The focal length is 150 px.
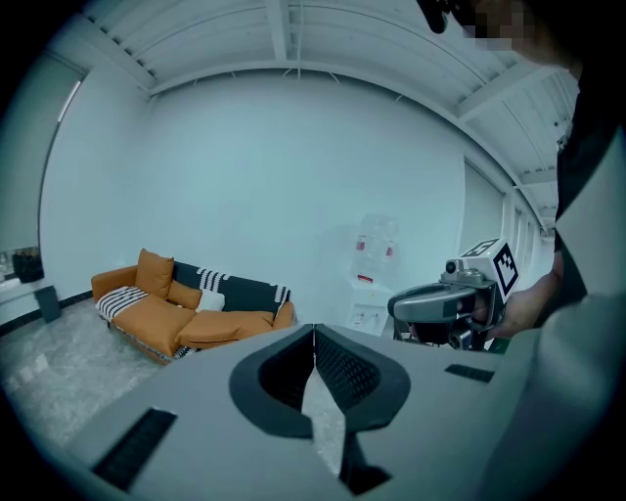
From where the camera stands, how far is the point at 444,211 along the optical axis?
3.849ft

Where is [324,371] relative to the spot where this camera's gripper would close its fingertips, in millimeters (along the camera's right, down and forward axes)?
(1, 27, -27)

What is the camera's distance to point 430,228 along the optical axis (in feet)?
3.89

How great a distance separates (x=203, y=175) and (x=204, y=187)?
0.390 ft

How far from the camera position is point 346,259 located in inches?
47.02

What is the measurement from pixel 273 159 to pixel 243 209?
0.49 m

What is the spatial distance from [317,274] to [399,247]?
0.76 meters

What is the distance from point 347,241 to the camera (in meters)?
1.18

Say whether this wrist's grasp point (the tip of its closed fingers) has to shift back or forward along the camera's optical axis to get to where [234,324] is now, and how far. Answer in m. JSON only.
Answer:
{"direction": "forward", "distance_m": 0.570}

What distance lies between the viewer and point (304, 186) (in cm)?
111.9

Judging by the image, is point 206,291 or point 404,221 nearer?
point 206,291

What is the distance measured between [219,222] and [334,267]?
3.413 feet

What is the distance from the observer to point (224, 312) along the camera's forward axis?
85.1 centimetres

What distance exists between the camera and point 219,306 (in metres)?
1.04

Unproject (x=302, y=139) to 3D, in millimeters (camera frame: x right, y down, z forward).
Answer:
(-75, -951, 1072)

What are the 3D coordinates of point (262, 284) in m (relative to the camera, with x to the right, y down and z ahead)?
(-0.399, 0.267, 1.156)

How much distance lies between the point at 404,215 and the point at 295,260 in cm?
102.9

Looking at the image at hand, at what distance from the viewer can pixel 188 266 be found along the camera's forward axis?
3.667 feet

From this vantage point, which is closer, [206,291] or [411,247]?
[206,291]

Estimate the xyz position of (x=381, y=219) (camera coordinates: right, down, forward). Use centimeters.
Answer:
(46.7, -21.3, 91.4)

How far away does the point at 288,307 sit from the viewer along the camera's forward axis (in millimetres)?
1097

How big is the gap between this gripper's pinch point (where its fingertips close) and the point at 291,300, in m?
1.18

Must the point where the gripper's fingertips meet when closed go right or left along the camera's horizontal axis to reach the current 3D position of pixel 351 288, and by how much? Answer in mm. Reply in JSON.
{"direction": "right", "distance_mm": 252}

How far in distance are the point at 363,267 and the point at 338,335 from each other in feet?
3.11
